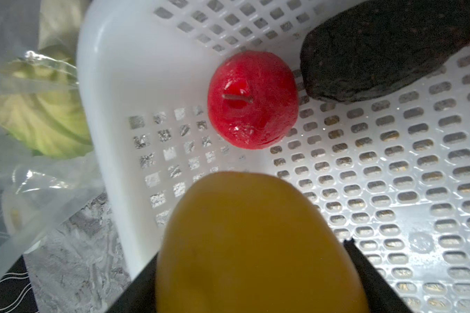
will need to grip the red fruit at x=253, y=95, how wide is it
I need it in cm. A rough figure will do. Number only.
5
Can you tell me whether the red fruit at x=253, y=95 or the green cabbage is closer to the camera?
red fruit
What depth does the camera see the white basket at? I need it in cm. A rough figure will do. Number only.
15
